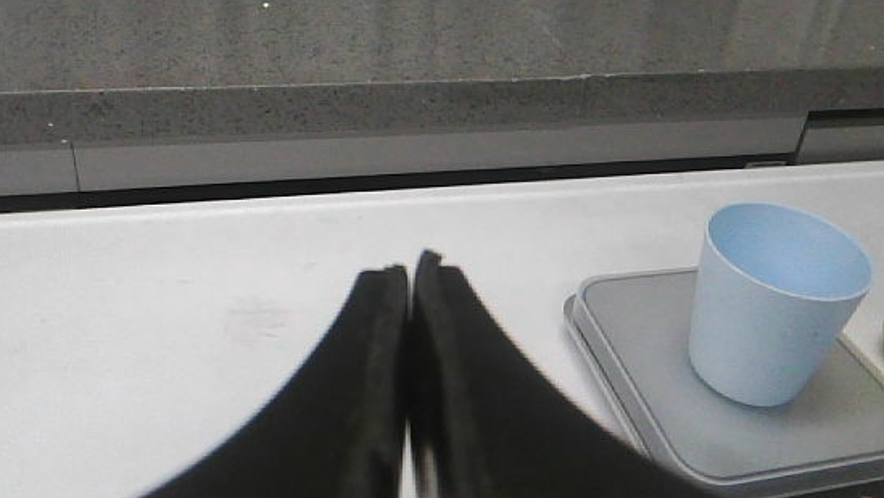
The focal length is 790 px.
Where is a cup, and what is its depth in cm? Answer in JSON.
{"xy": [788, 261], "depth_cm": 40.1}
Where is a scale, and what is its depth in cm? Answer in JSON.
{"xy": [823, 466], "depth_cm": 37.3}
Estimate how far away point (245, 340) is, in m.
0.469
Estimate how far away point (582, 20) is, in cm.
69.8
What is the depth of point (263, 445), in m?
0.072
